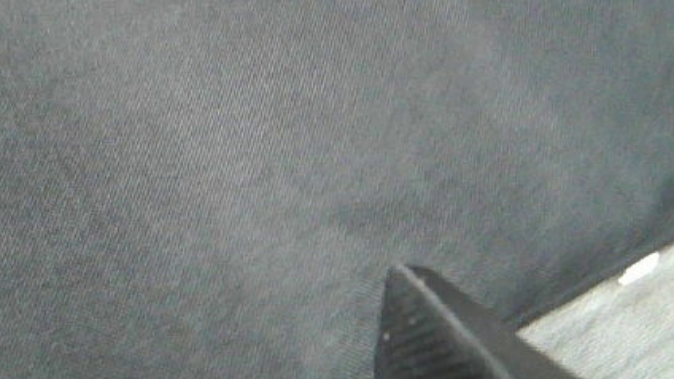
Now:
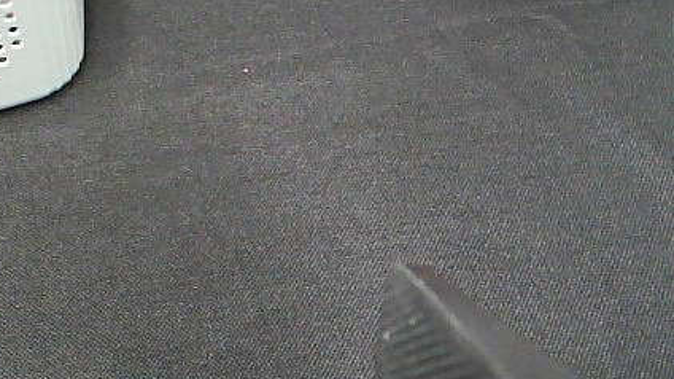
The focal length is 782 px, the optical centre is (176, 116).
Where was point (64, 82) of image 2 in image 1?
out of view
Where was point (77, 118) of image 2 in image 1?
out of view
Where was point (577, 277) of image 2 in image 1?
[385, 117]
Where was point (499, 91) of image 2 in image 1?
out of view
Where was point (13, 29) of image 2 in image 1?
out of view
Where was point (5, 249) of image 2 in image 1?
out of view
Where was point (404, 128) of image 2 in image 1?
out of view
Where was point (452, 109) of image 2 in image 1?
out of view
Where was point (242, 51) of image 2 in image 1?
out of view
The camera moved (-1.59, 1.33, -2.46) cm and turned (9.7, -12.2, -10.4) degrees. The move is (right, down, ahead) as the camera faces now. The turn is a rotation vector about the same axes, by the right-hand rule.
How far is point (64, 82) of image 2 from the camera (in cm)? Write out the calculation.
Same point in image 1: out of view, so can't triangulate
Estimated depth: about 47.4 cm
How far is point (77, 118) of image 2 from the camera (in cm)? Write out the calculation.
Same point in image 1: out of view, so can't triangulate
Estimated depth: about 46.8 cm
